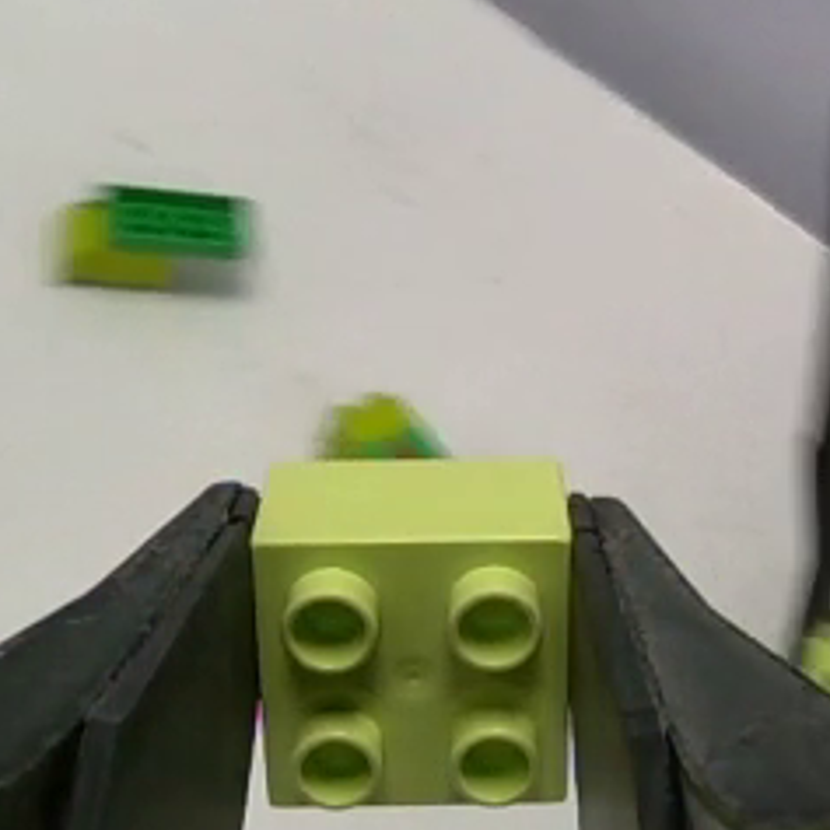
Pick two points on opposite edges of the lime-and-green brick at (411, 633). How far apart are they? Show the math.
True size ≈ 3.5 cm
Opposite edges: (411, 460), (411, 803)
Apparent size = 803 − 460 = 343 px
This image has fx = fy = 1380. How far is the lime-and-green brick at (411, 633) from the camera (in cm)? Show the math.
Depth = focal length × true size / apparent size = 1380 × 3.5 / 343 = 14.1 cm
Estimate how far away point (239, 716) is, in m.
0.125
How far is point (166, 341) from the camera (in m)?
0.589
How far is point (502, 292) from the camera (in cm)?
67.5
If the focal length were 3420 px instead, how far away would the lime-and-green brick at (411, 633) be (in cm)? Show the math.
Depth = focal length × true size / apparent size = 3420 × 3.5 / 343 = 34.9 cm
